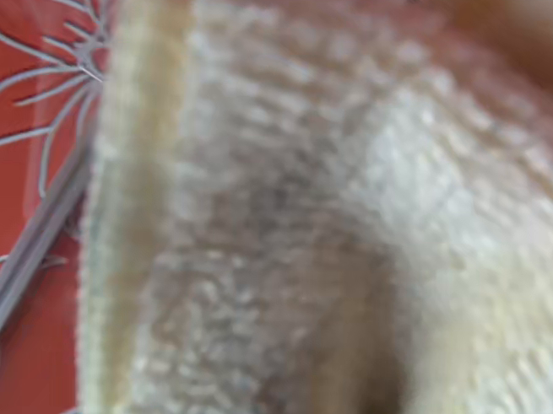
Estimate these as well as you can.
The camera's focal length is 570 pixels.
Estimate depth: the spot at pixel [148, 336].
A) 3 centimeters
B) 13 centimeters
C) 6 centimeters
C)
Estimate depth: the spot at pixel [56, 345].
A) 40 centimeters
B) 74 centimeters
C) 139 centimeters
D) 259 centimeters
B)
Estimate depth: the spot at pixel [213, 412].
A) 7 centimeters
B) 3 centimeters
A)
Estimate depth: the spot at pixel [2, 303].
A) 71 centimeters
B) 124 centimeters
A)
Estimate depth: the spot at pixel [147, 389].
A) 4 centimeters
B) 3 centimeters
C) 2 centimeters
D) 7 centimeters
D)
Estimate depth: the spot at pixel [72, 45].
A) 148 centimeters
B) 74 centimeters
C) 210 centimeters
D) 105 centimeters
B)
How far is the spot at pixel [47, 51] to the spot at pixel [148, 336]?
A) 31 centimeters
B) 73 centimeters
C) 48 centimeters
B)
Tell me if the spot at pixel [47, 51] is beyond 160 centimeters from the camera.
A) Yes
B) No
B)
